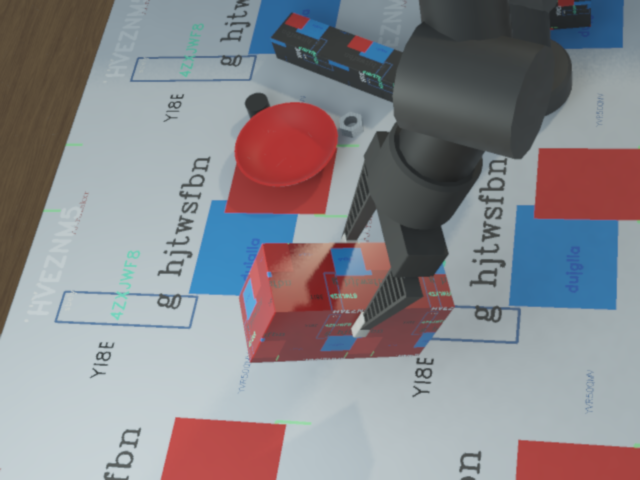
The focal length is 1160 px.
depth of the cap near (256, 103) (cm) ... 136
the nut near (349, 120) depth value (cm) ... 134
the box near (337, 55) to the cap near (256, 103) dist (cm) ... 11
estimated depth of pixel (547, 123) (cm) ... 129
